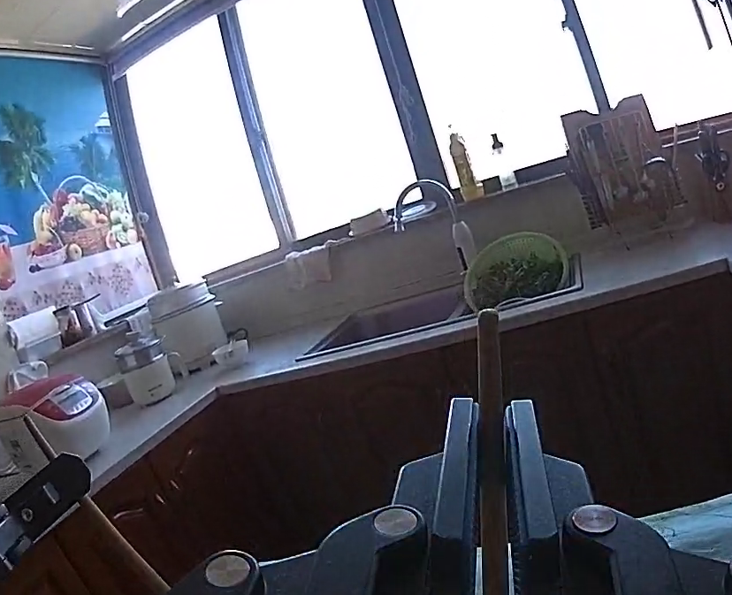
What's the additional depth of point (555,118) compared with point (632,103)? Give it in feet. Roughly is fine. Approximately 1 foot.
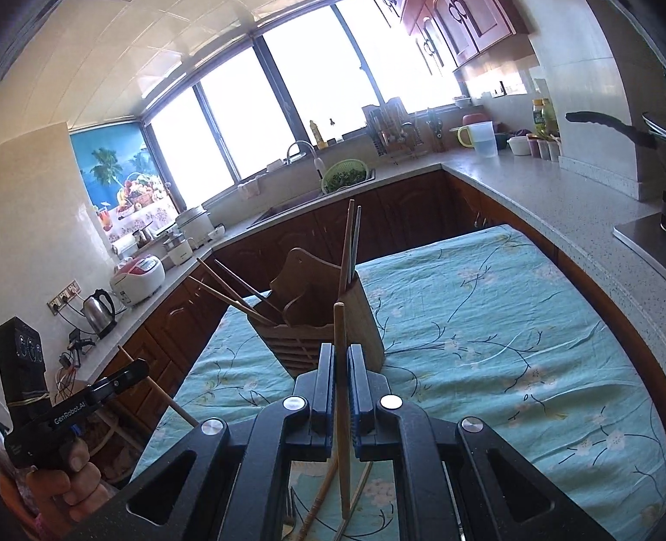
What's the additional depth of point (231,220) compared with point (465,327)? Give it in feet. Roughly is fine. Approximately 6 feet.
